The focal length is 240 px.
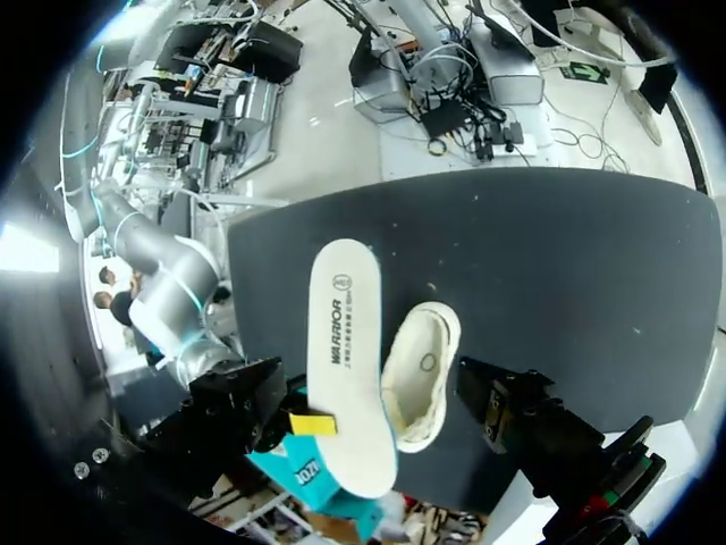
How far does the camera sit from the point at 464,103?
29.61 inches

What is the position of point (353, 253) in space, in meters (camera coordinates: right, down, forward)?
(-0.012, -0.018, 0.170)

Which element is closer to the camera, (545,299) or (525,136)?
(545,299)

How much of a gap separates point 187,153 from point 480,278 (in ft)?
11.439

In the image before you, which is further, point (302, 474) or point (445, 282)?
point (302, 474)

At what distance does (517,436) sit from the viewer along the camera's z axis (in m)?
0.052

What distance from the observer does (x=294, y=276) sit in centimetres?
47.7

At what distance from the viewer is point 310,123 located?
1.333m

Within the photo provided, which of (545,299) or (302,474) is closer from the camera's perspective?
(545,299)

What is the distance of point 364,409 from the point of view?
0.165m

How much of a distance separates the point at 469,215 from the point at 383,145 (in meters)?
0.919

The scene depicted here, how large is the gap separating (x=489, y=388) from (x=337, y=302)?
0.126 meters

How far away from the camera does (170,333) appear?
0.805 feet

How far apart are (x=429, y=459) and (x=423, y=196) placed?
465 millimetres

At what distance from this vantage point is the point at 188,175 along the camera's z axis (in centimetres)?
224.3

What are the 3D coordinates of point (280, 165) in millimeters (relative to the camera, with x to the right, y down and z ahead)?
(-649, -830, 1524)

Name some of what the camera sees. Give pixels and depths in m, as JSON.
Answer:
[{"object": "sneaker", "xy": [422, 369], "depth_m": 0.335}, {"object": "insole", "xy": [340, 352], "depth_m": 0.176}]

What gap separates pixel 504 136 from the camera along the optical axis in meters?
0.704
